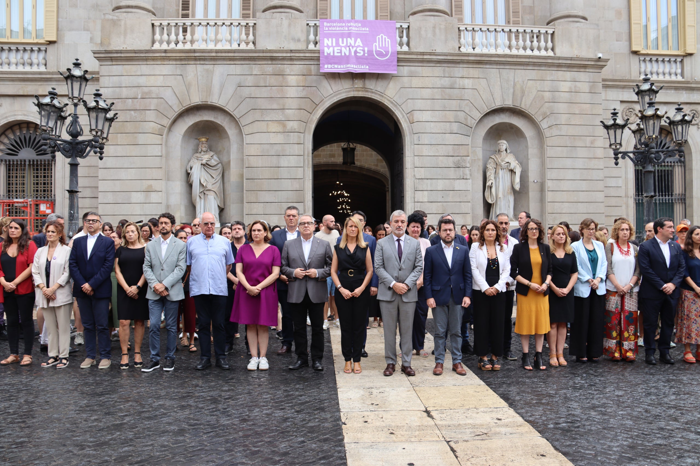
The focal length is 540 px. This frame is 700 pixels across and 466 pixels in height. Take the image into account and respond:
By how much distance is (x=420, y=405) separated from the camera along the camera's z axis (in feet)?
19.1

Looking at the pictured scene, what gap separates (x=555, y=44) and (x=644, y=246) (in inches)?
438

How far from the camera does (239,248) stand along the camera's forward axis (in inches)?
303

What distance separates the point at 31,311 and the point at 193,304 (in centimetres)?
233

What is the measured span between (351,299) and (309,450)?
9.75 feet

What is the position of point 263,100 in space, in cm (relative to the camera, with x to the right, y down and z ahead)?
(-263, -401, 1620)

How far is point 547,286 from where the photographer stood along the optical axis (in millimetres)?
7281

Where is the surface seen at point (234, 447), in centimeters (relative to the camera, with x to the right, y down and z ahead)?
(-99, 185, 461)

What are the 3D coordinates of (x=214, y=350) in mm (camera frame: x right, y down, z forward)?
(-1916, 1662, 7590)

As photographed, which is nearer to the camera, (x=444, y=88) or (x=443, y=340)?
(x=443, y=340)

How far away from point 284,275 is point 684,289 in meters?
5.97

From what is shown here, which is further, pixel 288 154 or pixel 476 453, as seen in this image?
pixel 288 154

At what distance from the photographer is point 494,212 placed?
16953mm

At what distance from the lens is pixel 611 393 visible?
6188mm

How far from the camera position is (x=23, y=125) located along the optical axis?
60.9 ft

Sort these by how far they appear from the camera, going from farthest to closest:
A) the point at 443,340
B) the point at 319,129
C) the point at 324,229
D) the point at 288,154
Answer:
the point at 319,129
the point at 288,154
the point at 324,229
the point at 443,340

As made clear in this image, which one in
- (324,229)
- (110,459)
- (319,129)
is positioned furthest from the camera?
(319,129)

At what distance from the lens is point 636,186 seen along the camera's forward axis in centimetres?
1939

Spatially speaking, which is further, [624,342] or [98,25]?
[98,25]

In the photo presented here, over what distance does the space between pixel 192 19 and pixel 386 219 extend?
857 inches

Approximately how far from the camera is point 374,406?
227 inches

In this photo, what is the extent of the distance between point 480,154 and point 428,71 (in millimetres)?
3071

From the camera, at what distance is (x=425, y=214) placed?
27.6 feet
